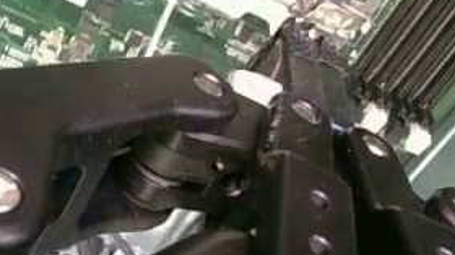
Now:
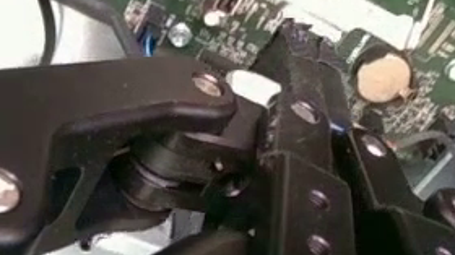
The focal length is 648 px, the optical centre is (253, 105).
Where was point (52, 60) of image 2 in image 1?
hidden
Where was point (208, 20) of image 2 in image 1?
hidden
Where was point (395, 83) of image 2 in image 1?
hidden
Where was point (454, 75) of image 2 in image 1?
hidden
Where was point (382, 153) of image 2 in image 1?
on the gripper
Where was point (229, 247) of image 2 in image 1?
on the gripper
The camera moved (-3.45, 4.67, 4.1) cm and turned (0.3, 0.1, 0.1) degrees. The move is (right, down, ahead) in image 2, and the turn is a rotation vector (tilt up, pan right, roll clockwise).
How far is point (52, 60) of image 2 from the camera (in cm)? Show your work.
Same point in image 1: hidden, so can't triangulate
Estimated depth: about 24.7 cm
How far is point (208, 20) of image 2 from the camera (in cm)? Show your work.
Same point in image 1: hidden, so can't triangulate
Estimated depth: about 21.1 cm
